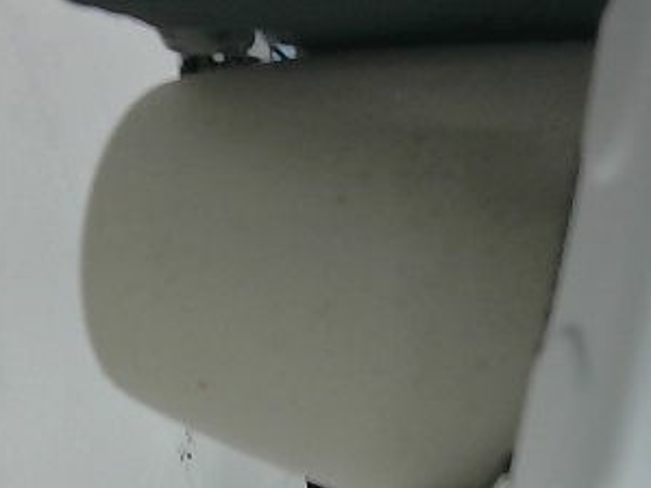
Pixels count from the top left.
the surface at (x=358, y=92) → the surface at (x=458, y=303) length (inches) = 1
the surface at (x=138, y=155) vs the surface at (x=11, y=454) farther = surface at (x=11, y=454)
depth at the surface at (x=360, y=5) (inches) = 4
